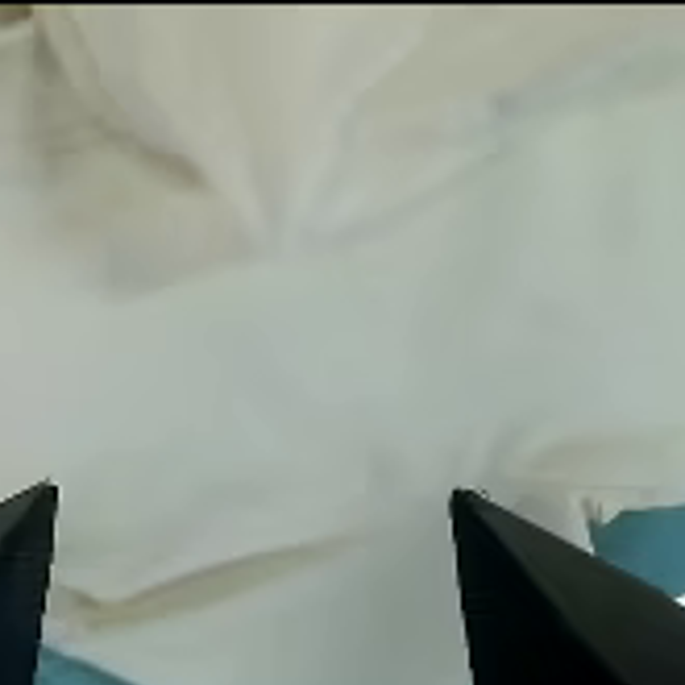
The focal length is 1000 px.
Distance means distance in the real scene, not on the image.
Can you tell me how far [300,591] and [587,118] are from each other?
0.170 metres

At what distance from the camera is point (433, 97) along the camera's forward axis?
23.2 cm

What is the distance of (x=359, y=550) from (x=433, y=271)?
0.108 meters

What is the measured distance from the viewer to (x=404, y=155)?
0.238 m

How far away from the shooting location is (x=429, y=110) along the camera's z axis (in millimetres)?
233

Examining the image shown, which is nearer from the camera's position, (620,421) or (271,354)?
(271,354)

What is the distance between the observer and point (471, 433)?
32.0 centimetres

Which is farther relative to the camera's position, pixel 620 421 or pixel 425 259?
pixel 620 421

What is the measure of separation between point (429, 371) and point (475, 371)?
0.018 m

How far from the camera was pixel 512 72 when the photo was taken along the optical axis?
23.8 centimetres

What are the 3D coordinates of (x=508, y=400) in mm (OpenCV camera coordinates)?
(52, 18, 319)

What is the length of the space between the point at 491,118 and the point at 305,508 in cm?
12.7

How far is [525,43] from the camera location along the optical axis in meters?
0.235

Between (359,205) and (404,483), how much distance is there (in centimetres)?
11.0

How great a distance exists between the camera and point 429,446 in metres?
0.312

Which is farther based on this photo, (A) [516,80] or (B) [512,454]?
(B) [512,454]

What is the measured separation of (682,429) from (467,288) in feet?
0.509

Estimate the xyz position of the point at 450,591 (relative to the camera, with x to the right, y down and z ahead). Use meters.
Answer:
(0.040, 0.093, 0.374)

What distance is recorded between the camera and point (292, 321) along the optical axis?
25.1 centimetres

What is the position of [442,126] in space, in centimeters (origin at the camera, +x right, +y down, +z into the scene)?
(2.3, -5.1, 23.8)

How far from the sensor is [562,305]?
0.303m
